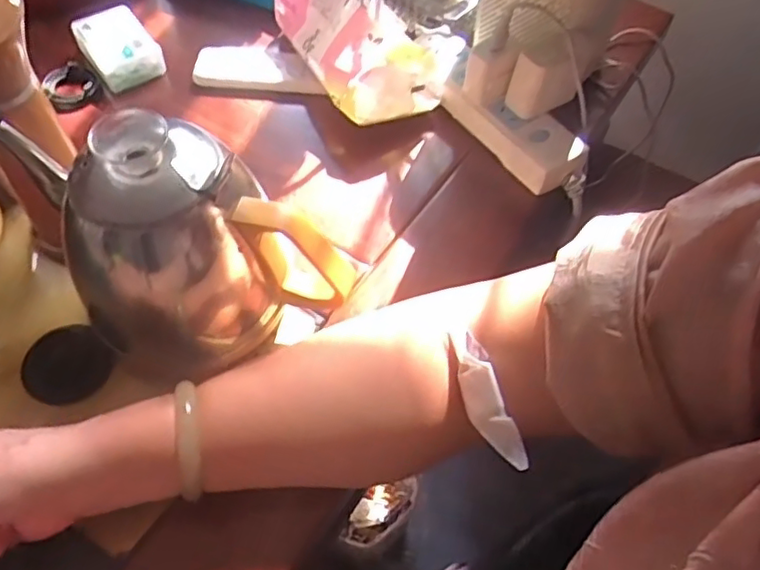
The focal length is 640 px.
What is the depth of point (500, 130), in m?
0.536
